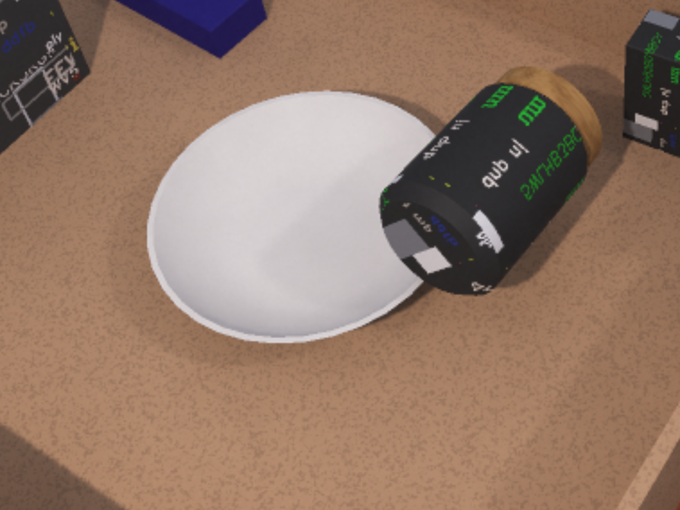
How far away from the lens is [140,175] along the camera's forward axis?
0.675 metres

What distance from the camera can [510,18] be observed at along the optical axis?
70.0 cm

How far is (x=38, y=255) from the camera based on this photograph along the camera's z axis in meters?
0.654

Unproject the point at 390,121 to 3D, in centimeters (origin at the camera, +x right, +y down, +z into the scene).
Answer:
(2.6, -7.0, 63.7)

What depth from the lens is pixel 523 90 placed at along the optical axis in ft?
1.802

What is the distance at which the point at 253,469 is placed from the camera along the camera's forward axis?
563 mm

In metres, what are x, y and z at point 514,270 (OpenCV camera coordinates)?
(0.086, 0.008, 0.600)

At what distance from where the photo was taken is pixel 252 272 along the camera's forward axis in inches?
24.42

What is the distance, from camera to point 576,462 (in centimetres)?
53.7

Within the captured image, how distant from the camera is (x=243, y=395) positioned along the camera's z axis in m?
0.585

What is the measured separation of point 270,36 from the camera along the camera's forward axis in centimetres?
72.2
